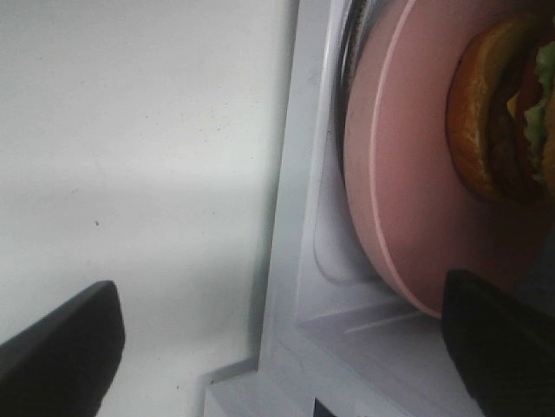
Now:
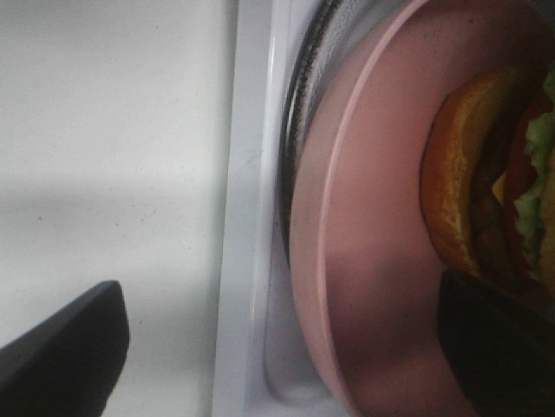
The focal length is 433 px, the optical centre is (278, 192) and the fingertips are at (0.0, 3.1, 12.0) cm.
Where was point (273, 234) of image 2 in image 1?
[326, 139]
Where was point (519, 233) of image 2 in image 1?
[526, 139]
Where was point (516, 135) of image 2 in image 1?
[528, 61]
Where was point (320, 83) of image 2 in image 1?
[372, 16]
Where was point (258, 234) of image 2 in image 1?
[315, 136]
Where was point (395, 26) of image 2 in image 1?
out of view
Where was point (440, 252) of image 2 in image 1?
[460, 173]
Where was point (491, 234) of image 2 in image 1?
[503, 145]
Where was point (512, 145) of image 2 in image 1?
[525, 69]
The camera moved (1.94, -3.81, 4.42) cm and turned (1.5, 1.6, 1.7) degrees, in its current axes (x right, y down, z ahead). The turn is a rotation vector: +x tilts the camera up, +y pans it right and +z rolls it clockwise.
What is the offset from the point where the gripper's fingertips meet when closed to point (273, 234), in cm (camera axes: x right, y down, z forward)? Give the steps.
Match in image 1: (326, 139)
Lens distortion: small
Corrected for the turn = (326, 139) rotated by (-1.5, -1.6, -1.7) degrees = (312, 149)
Disparity in y = 149 - 234 = -85 px
Pixels from centre = 149 - 192 = -43 px
Depth = (focal length × move down - pixels from centre × move ahead) / disparity = (433 × (-3.81) - (-43) × 4.42) / (-85) = (-1649.73 - (-190.06)) / (-85) = -1459.67 / (-85) = 17.2 cm
Right of the camera = (x - centre x) × depth / focal length = (273 - 278) × 17.2 / 433 = -0.2 cm
Down from the camera = (y - centre y) × depth / focal length = (234 - 192) × 17.2 / 433 = 1.7 cm
Offset = (right, down, depth) - fingertips = (-0.2, 1.7, 17.2) - (0.0, 3.1, 12.0) = (-0.2, -1.4, 5.2) cm
Is that point where the fingertips would close? no
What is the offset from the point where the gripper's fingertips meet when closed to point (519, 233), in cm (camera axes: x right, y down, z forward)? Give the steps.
Match in image 1: (526, 139)
Lens distortion: small
Corrected for the turn = (526, 139) rotated by (-1.5, -1.6, -1.7) degrees = (508, 144)
Disparity in y = 144 - 233 = -89 px
Pixels from centre = 144 - 192 = -48 px
Depth = (focal length × move down - pixels from centre × move ahead) / disparity = (433 × (-3.81) - (-48) × 4.42) / (-89) = (-1649.73 - (-212.16)) / (-89) = -1437.57 / (-89) = 16.2 cm
Right of the camera = (x - centre x) × depth / focal length = (519 - 278) × 16.2 / 433 = 9.0 cm
Down from the camera = (y - centre y) × depth / focal length = (233 - 192) × 16.2 / 433 = 1.5 cm
Offset = (right, down, depth) - fingertips = (9.0, 1.5, 16.2) - (0.0, 3.1, 12.0) = (9.0, -1.6, 4.2) cm
Is that point where the fingertips would close? no
